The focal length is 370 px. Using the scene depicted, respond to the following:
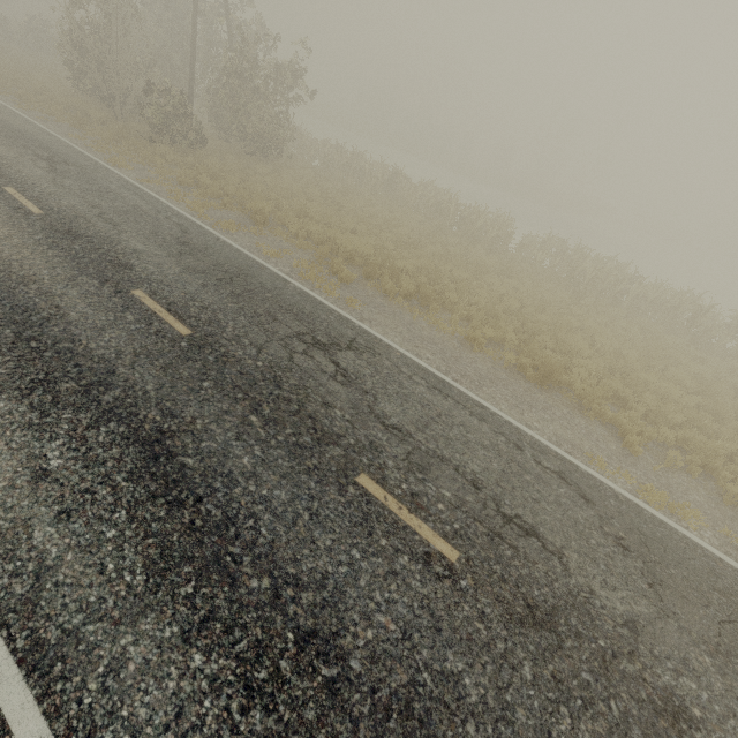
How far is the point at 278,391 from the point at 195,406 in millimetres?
1283

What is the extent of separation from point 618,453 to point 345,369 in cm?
612

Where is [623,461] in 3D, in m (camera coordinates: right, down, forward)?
(5.32, 1.94, 7.72)

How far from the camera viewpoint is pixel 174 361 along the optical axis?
19.9 feet

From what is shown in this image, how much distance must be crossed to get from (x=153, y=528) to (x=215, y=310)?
183 inches

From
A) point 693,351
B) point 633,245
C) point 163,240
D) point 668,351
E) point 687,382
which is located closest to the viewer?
point 163,240

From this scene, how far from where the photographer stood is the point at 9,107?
15453 millimetres

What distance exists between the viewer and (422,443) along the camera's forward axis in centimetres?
614

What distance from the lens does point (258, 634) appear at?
353 cm

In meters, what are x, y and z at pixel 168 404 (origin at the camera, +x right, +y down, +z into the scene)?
(-2.91, 0.51, 5.36)

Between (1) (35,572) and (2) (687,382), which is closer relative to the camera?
(1) (35,572)

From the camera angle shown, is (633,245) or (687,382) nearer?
(687,382)

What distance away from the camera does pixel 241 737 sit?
2986mm

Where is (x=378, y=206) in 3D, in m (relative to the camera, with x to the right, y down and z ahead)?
(0.49, -8.14, 18.55)

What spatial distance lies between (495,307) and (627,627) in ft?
31.2

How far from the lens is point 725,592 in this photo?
5.47 metres

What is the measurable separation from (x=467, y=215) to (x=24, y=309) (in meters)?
18.7

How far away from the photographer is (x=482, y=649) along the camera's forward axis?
12.8ft

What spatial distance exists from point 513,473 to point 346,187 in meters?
19.2

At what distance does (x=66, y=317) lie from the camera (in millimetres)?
6215

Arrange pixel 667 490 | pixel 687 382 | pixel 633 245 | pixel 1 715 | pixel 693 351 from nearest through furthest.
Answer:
pixel 1 715, pixel 667 490, pixel 687 382, pixel 693 351, pixel 633 245

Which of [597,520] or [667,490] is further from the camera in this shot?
[667,490]
